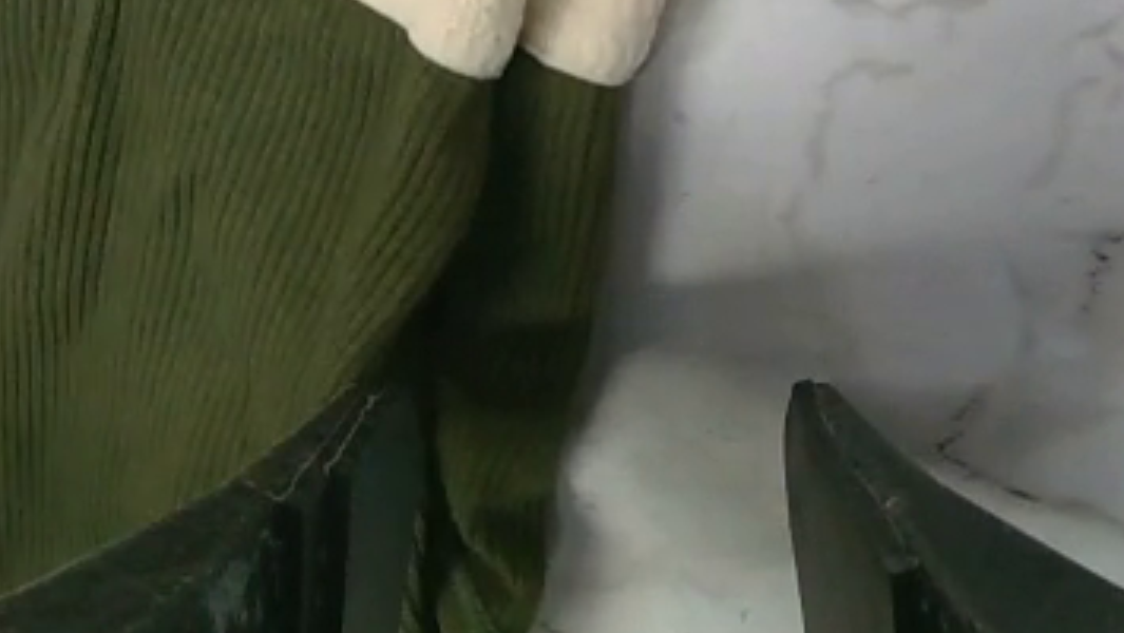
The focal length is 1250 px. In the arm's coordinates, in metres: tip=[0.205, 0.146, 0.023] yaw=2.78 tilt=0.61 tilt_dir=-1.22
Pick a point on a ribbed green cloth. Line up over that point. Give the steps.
Ribbed green cloth: at (109, 188)
Where the gripper would land: (648, 364)
Error right in the picture ≈ -0.076 m
Error up in the picture ≈ 0.017 m
Picture right, in the arm's axes = (cos(yaw), sin(yaw)) = (cos(2.78), sin(2.78)) = (-0.935, 0.354)
Picture up, in the arm's axes = (-sin(yaw), cos(yaw)) = (-0.354, -0.935)
Move = error right * picture right + error up * picture up = -0.076 * (-0.935, 0.354) + 0.017 * (-0.354, -0.935) = (0.065, -0.043) m
Goal = tip + move = (0.205, 0.146) + (0.065, -0.043) = (0.270, 0.103) m
Length of the move = sqrt(0.065^2 + (-0.043)^2) = 0.078 m
Lined up already (within 0.02 m)? 0.078 >= 0.02, so no
